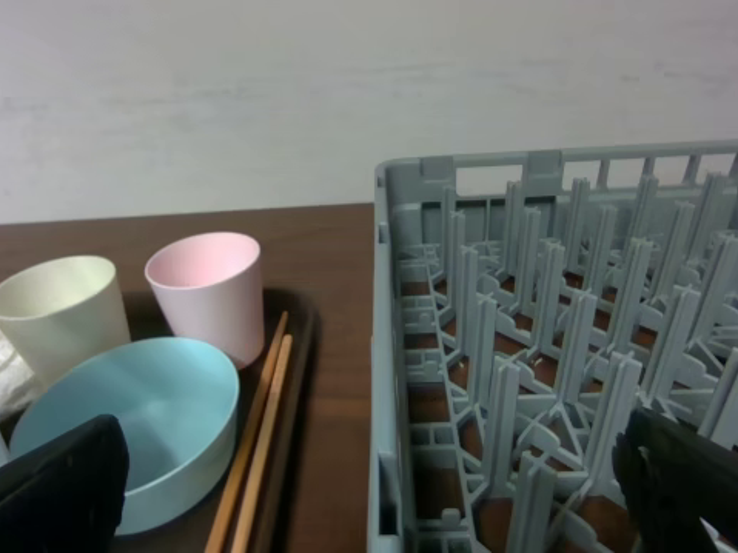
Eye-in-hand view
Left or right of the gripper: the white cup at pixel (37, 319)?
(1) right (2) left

2

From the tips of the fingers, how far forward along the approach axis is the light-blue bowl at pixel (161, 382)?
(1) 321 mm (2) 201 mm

2

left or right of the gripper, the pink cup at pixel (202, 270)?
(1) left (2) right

1

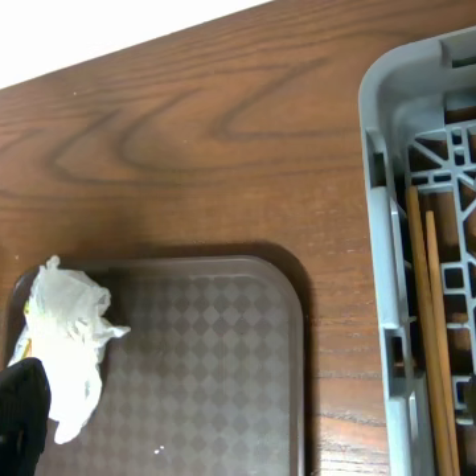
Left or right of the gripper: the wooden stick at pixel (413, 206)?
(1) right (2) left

1

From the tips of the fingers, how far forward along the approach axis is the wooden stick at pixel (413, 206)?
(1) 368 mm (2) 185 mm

2

